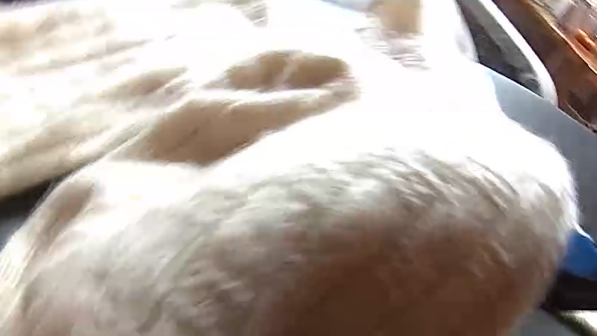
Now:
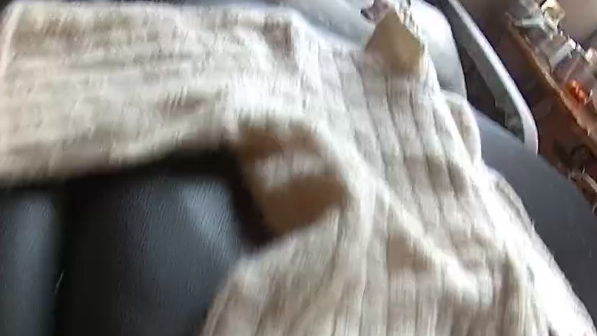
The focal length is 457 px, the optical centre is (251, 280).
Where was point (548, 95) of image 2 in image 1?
[558, 46]
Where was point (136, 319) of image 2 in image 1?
out of view
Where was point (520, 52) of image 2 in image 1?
[522, 5]
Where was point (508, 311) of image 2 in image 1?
moved
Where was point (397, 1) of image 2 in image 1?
out of view
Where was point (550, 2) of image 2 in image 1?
out of view
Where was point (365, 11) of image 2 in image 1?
out of view
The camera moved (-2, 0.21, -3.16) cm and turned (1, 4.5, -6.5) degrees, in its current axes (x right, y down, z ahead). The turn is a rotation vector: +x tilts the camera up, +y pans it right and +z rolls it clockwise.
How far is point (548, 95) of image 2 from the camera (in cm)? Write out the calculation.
Match in image 1: (558, 46)
Lens distortion: too large to triangulate
Depth ≈ 99.2 cm
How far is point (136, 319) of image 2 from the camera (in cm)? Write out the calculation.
Match in image 1: out of view, so can't triangulate
Depth ≈ 18.5 cm
